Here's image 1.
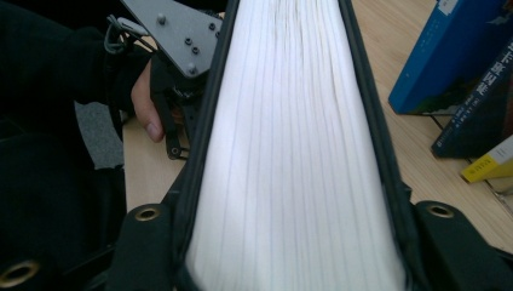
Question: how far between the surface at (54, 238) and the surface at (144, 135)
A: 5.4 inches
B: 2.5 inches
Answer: A

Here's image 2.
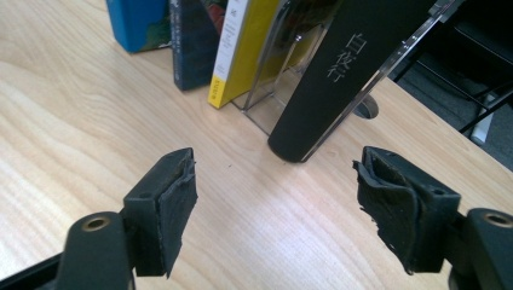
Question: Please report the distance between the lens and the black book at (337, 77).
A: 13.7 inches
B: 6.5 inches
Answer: B

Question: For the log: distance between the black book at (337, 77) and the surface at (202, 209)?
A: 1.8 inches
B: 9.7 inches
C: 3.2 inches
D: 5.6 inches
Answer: D

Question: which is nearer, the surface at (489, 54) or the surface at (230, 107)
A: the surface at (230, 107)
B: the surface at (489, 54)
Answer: A

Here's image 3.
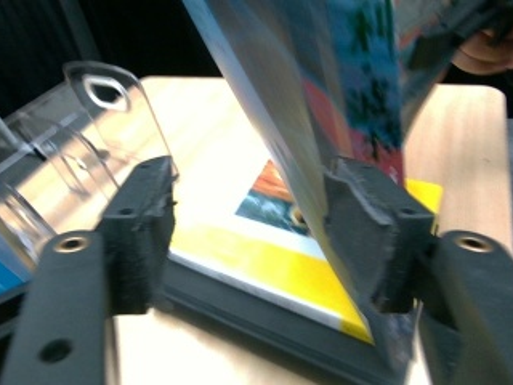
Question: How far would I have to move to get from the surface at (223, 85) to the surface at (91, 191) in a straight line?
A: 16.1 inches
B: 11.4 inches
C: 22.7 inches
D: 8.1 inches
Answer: B

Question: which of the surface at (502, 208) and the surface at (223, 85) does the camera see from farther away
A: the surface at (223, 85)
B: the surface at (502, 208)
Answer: A

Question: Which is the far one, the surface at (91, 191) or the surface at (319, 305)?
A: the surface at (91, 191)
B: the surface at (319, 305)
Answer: A

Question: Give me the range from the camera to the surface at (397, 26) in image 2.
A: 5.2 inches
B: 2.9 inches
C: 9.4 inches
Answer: A

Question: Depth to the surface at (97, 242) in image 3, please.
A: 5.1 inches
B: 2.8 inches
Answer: B

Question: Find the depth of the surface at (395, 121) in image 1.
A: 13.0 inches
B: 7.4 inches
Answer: A

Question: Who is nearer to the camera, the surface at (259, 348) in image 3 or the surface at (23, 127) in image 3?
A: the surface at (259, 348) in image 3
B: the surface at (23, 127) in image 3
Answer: A

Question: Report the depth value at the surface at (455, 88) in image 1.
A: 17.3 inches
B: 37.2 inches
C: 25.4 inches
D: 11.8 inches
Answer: D

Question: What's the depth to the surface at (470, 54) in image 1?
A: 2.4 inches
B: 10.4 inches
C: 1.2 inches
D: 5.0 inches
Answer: B

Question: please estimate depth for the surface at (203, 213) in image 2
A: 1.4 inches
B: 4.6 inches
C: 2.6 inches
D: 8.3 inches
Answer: D

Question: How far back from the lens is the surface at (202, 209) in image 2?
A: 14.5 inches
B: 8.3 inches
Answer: B

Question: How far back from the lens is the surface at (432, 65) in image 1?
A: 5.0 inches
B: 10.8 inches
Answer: B

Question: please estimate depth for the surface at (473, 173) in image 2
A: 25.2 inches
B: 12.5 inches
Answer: B

